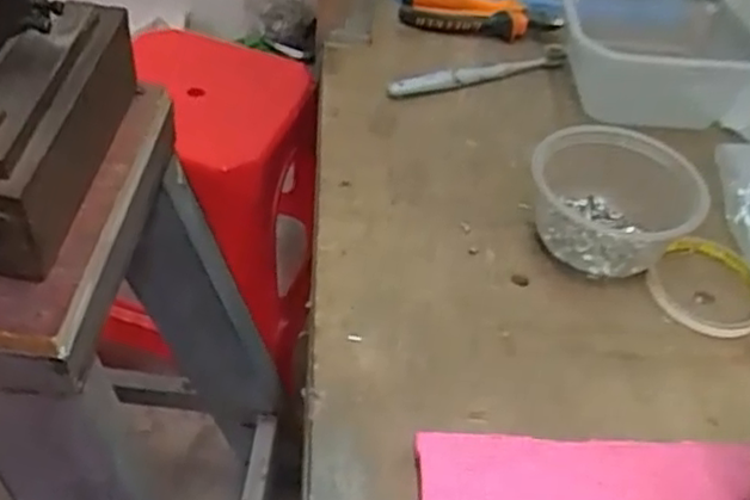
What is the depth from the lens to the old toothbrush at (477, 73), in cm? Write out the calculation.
Opposite edges: (387, 93), (565, 54)
Actual span parallel to the image plane ~ 16.1 cm
Apparent span = sqrt((565 - 387)**2 + (93 - 54)**2) = 182 px
Focal length ~ 810 px
Depth = focal length * actual span / apparent span = 810 * 16.1 / 182 = 71.7 cm
